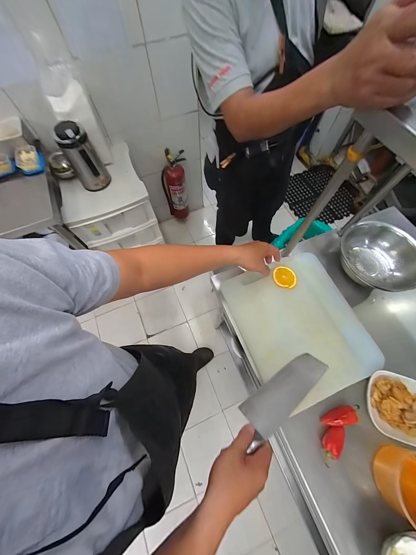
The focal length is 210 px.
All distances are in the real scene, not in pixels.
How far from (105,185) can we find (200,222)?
997 mm

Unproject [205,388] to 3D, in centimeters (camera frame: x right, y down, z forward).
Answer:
(-1.9, 72.4, 133.6)

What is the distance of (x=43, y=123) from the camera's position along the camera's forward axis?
3.379 feet

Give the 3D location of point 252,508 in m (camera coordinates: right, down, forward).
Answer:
(0.236, 1.230, 1.093)

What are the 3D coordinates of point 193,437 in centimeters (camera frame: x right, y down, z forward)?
(-8.4, 92.3, 118.7)

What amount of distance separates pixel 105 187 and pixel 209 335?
1.085 m

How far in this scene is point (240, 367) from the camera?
1.337 metres

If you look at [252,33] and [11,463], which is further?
[252,33]

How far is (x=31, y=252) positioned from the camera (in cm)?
22.7

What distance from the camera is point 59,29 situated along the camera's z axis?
821 millimetres

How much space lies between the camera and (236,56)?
494 millimetres

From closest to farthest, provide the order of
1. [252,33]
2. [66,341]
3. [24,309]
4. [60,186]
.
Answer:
[24,309]
[66,341]
[252,33]
[60,186]

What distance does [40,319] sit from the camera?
206mm

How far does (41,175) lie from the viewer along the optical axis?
0.928m

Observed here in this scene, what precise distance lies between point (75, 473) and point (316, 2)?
972 mm

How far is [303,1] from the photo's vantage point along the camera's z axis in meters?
0.449

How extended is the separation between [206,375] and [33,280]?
1.335 m

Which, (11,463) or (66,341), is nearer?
(11,463)

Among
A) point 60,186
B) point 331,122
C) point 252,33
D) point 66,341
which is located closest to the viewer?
point 66,341

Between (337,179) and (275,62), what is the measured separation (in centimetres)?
39.1

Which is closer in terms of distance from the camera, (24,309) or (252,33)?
(24,309)

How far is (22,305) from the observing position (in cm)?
19.3

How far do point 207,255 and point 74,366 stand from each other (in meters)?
0.328
